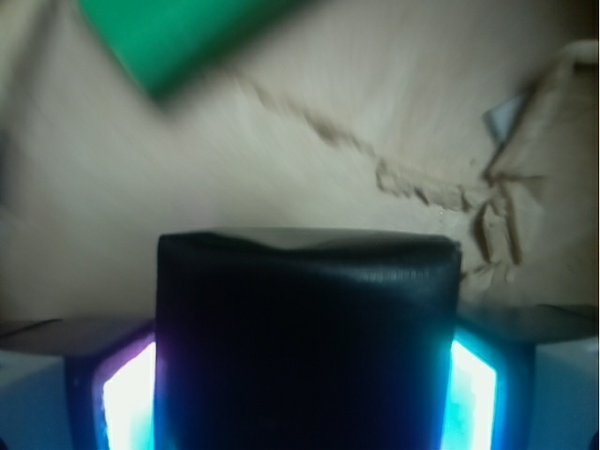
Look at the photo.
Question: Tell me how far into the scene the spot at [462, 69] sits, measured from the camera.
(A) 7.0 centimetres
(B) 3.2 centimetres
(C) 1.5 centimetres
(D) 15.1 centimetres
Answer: A

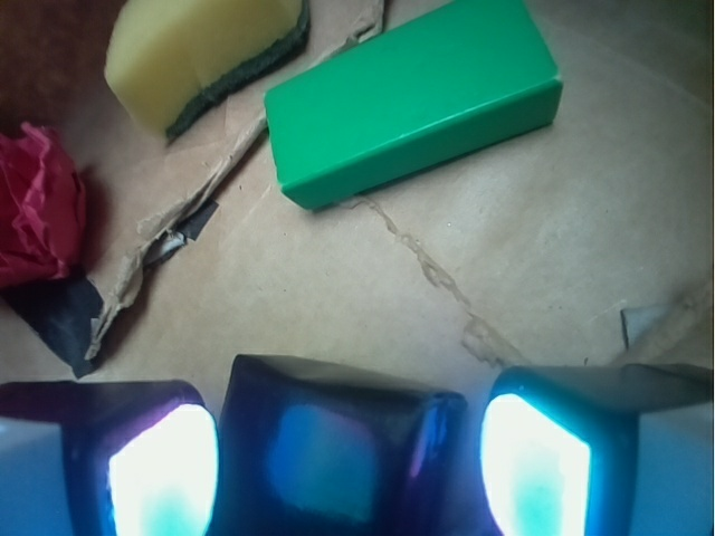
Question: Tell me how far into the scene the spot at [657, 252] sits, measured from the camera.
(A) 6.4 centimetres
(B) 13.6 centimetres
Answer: A

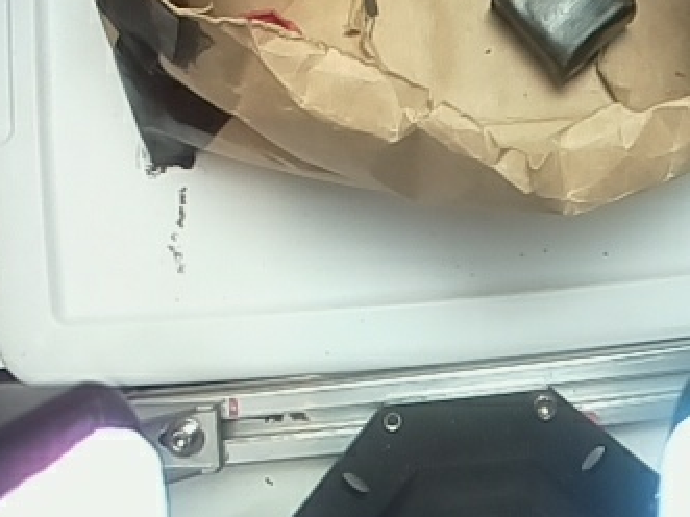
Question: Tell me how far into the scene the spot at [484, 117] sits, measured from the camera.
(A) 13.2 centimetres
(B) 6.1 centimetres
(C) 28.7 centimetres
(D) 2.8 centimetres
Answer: C

